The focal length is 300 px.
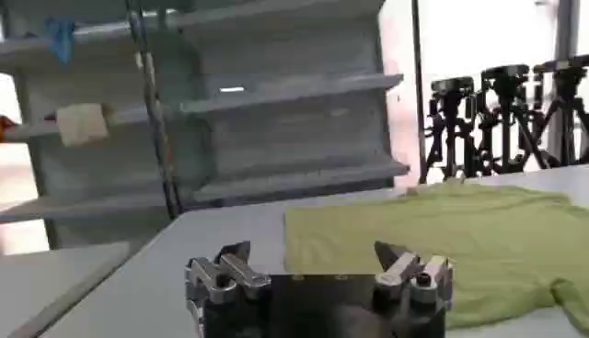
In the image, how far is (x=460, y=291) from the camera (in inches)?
13.43

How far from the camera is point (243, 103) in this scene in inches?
46.51

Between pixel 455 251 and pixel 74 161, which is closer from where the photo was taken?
pixel 455 251

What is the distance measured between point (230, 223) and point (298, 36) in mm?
1152

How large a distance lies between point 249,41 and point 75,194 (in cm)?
116.0

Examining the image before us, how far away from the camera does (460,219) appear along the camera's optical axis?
53.0 centimetres

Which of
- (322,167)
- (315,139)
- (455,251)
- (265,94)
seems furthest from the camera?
(315,139)

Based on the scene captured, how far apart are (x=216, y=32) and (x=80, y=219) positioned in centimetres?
123.3

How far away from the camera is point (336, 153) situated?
1.568m

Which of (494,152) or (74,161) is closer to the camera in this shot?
(494,152)

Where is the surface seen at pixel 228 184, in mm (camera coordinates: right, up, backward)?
(-294, -50, -1340)

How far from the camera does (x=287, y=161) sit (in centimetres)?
157.5

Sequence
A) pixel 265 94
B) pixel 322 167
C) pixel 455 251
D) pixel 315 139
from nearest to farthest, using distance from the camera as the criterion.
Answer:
pixel 455 251
pixel 265 94
pixel 322 167
pixel 315 139

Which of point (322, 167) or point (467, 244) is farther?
point (322, 167)

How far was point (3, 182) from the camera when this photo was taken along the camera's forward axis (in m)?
1.850

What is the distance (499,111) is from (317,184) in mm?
898

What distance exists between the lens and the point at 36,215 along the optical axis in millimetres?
1279

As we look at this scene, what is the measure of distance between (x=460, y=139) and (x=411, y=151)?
0.296 m

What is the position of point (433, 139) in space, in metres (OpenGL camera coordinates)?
(0.678, 0.167, -1.494)

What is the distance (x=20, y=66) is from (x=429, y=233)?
1.908 meters

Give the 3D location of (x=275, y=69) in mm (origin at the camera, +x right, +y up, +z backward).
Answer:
(-99, 520, -1523)

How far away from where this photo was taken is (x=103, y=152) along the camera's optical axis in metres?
1.579

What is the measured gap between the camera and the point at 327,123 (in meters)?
1.540
